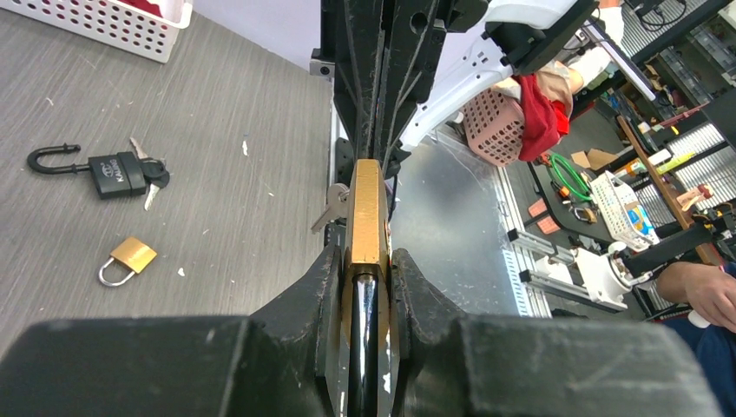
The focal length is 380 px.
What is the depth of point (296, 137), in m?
0.688
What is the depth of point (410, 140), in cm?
57.4
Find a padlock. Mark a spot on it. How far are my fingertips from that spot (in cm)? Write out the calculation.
Where the fingertips would meet: pixel (361, 255), depth ≈ 14.9 cm
Padlock: pixel (131, 254), depth ≈ 42.1 cm
Forward = object depth − fingertip depth = 42.1 − 14.9 = 27.2 cm
Right of the fingertips ≈ -26.5 cm
Down from the fingertips ≈ 3.1 cm
Total distance = √(forward² + right² + down²) = √(27.2² + (-26.5)² + 3.1²) = 38.1 cm
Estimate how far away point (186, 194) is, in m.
0.509
